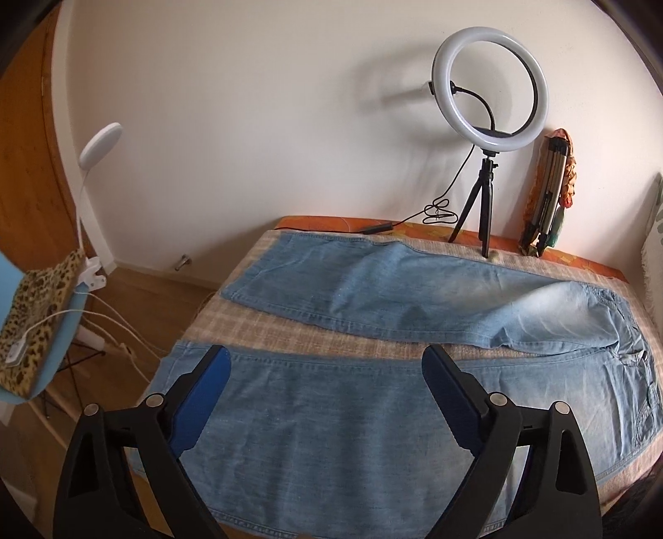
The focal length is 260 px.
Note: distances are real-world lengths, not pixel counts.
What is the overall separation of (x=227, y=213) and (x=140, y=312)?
64.2 centimetres

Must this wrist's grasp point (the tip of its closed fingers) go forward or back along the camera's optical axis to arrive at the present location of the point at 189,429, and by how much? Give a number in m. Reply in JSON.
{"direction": "back", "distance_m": 0.067}

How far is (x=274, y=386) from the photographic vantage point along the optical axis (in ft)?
0.948

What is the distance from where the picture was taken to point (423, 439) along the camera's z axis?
0.222 meters

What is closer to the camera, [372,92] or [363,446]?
[363,446]

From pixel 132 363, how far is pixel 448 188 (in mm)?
1150

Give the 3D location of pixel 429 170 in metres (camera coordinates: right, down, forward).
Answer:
(0.239, -0.245, 0.529)

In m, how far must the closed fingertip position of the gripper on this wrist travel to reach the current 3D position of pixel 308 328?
0.248

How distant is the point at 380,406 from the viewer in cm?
26.0

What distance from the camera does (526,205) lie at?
1.548 feet

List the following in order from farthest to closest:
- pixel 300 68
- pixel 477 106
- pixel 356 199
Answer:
pixel 356 199 > pixel 300 68 > pixel 477 106

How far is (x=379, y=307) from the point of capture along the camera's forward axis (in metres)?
0.386

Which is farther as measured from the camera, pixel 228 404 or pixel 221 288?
pixel 221 288

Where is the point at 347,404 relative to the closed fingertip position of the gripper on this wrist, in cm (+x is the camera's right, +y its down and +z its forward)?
(2.4, 11.3, 13.6)

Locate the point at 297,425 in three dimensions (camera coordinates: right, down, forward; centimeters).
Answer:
(-3.3, 16.7, 24.9)

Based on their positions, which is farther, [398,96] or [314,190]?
[314,190]

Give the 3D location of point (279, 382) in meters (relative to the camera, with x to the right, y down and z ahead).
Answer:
(-0.059, 0.133, 0.294)

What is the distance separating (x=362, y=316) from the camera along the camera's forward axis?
37.7cm

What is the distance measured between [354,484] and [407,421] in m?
0.093

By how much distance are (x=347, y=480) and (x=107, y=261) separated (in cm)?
163.7

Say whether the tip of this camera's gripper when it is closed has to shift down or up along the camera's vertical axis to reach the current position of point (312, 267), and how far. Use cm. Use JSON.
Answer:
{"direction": "up", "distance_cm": 4.9}

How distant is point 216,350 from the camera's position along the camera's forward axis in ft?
0.321

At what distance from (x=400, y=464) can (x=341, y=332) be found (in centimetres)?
20.3

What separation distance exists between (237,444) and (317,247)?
0.405 meters

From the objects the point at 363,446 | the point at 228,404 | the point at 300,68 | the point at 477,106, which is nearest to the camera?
the point at 363,446

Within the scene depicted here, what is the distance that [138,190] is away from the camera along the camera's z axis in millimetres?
820

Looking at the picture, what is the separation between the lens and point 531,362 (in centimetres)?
26.7
